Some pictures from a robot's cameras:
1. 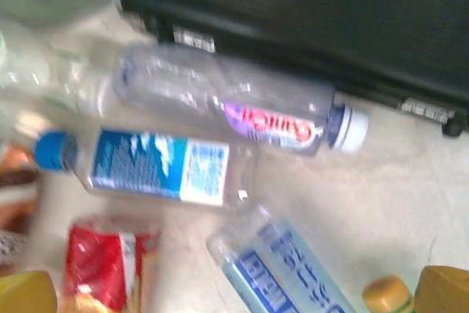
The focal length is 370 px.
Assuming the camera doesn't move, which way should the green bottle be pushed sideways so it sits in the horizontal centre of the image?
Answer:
left
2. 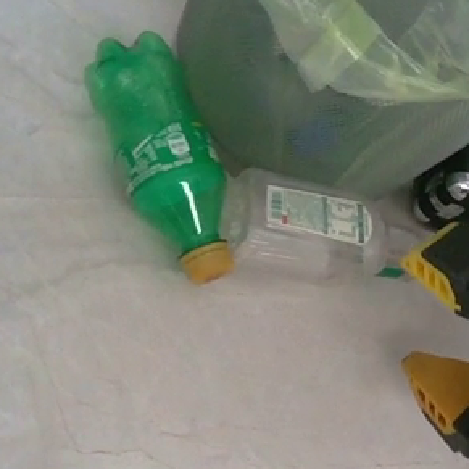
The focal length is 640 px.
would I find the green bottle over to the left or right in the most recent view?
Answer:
left
